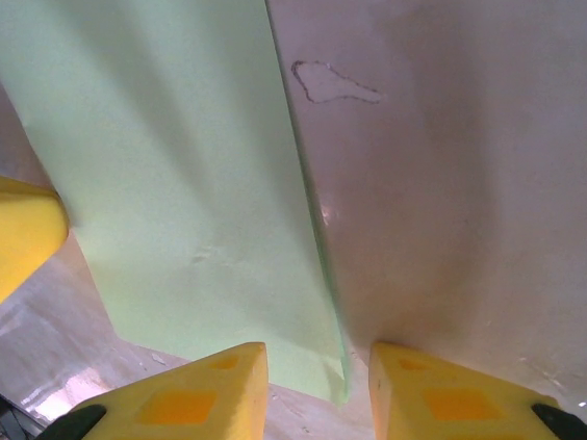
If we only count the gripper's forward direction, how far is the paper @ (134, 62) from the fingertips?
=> 1.1in
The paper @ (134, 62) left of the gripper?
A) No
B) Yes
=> B)
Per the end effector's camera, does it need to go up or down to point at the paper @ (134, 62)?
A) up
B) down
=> A)
